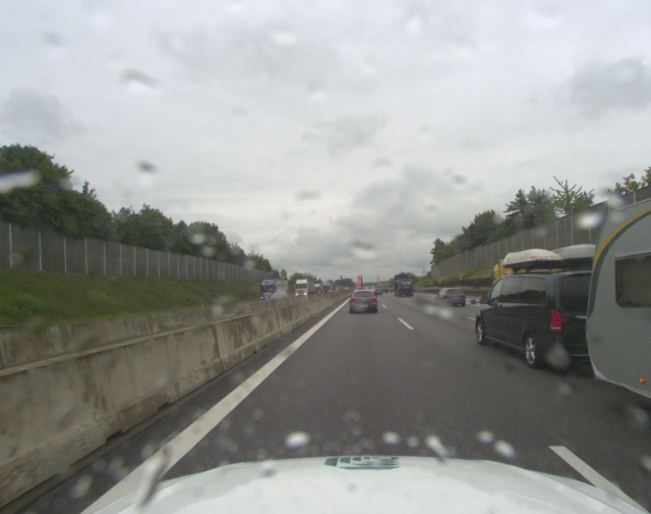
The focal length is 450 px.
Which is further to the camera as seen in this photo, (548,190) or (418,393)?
(548,190)

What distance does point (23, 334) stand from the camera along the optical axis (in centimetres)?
937

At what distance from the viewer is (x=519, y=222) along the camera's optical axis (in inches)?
3015

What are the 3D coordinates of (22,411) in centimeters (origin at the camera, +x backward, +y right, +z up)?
(-363, -235, -120)

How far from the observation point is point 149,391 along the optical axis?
557 cm

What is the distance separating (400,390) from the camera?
649 cm

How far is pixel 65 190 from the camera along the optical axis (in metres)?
52.4

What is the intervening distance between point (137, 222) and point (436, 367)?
74754mm

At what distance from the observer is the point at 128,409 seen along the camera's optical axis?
4.98m

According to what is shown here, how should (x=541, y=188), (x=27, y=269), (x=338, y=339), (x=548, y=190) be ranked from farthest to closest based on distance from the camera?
(x=541, y=188), (x=548, y=190), (x=27, y=269), (x=338, y=339)

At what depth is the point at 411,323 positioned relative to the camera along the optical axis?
61.9 feet

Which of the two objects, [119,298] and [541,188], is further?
[541,188]

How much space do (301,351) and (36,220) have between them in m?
49.7

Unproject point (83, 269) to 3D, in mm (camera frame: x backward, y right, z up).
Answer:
(-57527, -29384, -1624)

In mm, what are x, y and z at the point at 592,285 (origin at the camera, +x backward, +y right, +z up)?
(-6217, 3845, -404)

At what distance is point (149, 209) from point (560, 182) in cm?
6440

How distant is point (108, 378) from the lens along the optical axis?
484 centimetres

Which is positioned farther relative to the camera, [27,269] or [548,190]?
[548,190]

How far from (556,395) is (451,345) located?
18.3 feet

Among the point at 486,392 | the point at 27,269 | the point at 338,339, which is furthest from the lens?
the point at 27,269

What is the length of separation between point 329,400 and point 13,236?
51.0m

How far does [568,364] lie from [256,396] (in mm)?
4696

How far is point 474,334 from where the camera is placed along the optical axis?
46.0 ft
